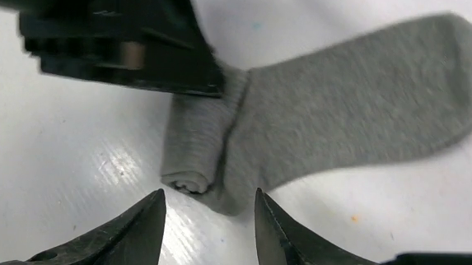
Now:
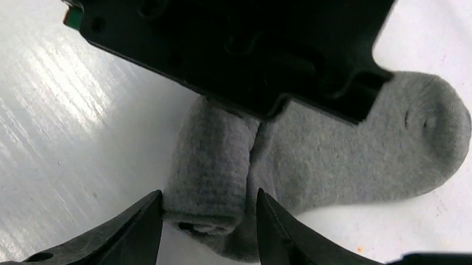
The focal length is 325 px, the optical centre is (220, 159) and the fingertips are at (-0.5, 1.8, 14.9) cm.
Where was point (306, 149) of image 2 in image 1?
[295, 118]
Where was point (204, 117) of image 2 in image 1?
[178, 108]
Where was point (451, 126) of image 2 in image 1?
[465, 66]
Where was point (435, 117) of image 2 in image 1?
[453, 59]
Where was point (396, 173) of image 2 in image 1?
[410, 129]
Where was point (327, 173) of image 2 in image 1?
[319, 137]
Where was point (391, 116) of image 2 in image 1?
[401, 70]
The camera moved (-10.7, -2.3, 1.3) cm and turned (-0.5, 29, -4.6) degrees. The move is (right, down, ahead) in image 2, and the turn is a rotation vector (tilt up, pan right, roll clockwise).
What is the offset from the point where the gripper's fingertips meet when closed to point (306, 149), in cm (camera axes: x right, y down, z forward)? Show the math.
Match in image 1: (295, 118)
Lens distortion: small
With the camera's turn undone = (295, 118) rotated by (0.5, -29, 4.6) degrees = (130, 114)
Disparity in x = 130 - 306 = -176 px
Pixels from centre = 130 - 220 = -90 px
Depth = (focal length * move right - pixels from centre * move ahead) / disparity = (325 * (-10.7) - (-90) * 1.3) / (-176) = (-3477.5 - (-117)) / (-176) = -3360.5 / (-176) = 19.1 cm
Right of the camera = (x - centre x) * depth / focal length = (306 - 220) * 19.1 / 325 = 5.1 cm
Down from the camera = (y - centre y) * depth / focal length = (149 - 159) * 19.1 / 325 = -0.6 cm
From the fingertips = (right, down, depth) - fingertips = (5.1, -0.6, 19.1) - (-0.5, 1.8, 14.9) = (5.6, -2.4, 4.2) cm
Between the fingers? no
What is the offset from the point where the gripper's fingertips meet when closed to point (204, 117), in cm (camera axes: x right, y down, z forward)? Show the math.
Match in image 1: (178, 108)
Lens distortion: small
With the camera's turn undone = (178, 108) rotated by (0.5, -29, 4.6) degrees = (-13, 81)
Disparity in x = -13 - 204 = -217 px
Pixels from centre = -13 - 220 = -233 px
Depth = (focal length * move right - pixels from centre * move ahead) / disparity = (325 * (-10.7) - (-233) * 1.3) / (-217) = (-3477.5 - (-302.9)) / (-217) = -3174.6 / (-217) = 14.6 cm
Right of the camera = (x - centre x) * depth / focal length = (204 - 220) * 14.6 / 325 = -0.7 cm
Down from the camera = (y - centre y) * depth / focal length = (117 - 159) * 14.6 / 325 = -1.9 cm
From the fingertips = (right, down, depth) - fingertips = (-0.7, -1.9, 14.6) - (-0.5, 1.8, 14.9) = (-0.2, -3.7, -0.3) cm
Between the fingers? no
